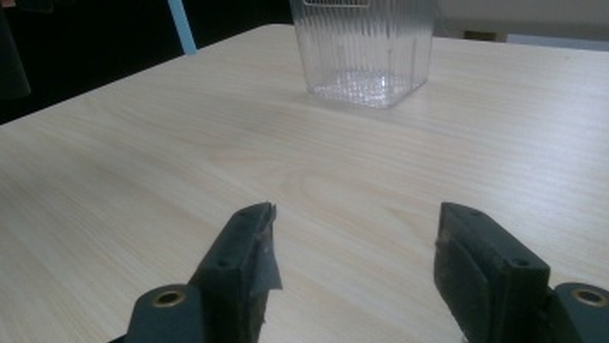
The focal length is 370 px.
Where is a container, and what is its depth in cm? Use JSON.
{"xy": [364, 38], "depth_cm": 30.4}
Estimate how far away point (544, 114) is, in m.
0.300
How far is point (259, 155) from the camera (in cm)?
29.8
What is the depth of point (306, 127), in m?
0.325
